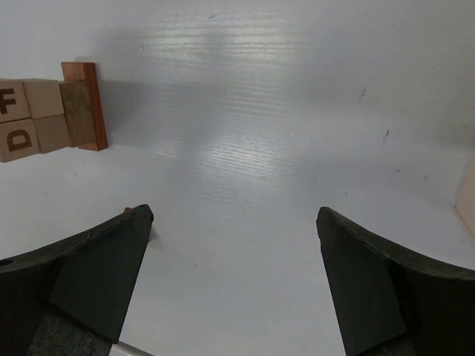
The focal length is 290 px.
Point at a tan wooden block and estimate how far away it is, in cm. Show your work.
Location: (18, 141)
Edge pixels: (13, 121), (20, 158)
Apparent span = √((20 - 13)² + (158 - 121)²) = 38 px
Real span ≈ 3.0 cm
Depth = focal length · real span / apparent span = 290 · 3.0 / 38 = 22.9 cm
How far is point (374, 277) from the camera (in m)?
0.08
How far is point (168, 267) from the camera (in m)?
0.36
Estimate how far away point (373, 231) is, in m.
0.25
